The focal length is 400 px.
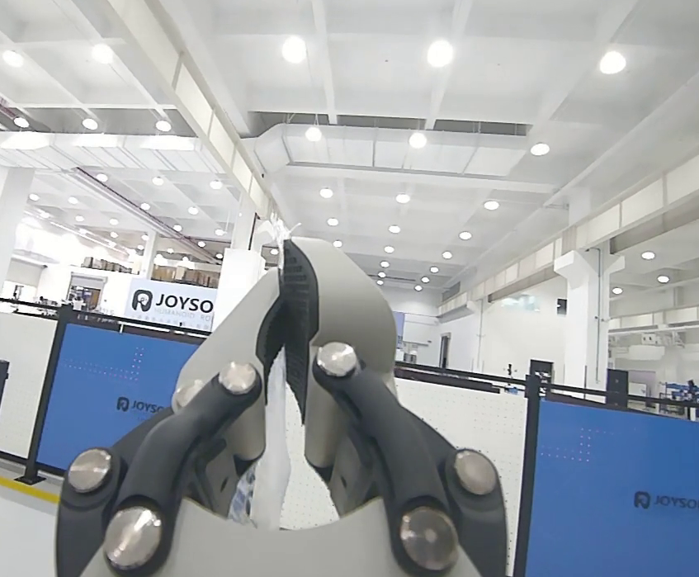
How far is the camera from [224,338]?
0.098m

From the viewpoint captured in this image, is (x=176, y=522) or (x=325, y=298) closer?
(x=176, y=522)

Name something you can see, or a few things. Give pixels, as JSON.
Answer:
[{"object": "clear bag", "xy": [275, 472]}]

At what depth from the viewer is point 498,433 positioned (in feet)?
7.328

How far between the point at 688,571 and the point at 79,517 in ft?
9.800

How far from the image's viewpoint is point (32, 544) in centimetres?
192.8

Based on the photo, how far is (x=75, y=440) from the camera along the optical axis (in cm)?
234.7

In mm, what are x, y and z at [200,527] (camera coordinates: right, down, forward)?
(-23, 36, 62)

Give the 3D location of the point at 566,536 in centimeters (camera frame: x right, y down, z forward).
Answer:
(105.4, 121.6, 217.0)

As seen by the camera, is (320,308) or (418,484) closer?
(418,484)

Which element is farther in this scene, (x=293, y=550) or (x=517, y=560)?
(x=517, y=560)

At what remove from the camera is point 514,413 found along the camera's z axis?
224.2 cm

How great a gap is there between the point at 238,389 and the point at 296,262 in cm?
4.1

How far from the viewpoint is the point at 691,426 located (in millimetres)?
2211

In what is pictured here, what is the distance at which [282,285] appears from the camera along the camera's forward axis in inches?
4.40

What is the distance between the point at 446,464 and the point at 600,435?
8.449ft

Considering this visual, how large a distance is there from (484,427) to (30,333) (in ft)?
9.209

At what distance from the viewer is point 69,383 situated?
93.53 inches
